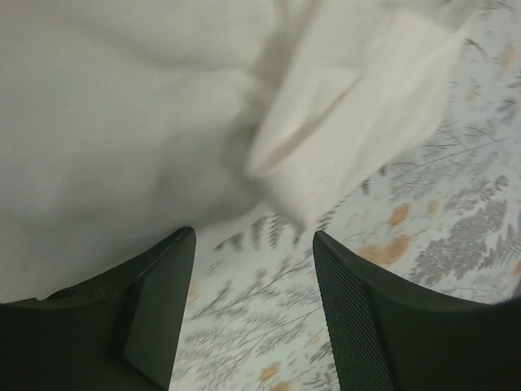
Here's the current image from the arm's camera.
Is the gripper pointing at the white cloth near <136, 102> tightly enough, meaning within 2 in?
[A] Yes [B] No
B
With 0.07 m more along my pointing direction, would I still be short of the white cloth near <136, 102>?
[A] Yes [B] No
B
